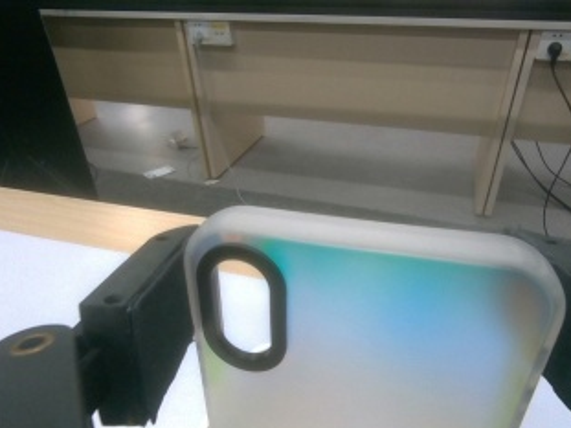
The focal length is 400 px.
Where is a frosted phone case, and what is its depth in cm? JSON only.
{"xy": [419, 309], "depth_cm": 7.4}
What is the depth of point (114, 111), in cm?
261.1
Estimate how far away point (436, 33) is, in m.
1.25
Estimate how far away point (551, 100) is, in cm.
124.7
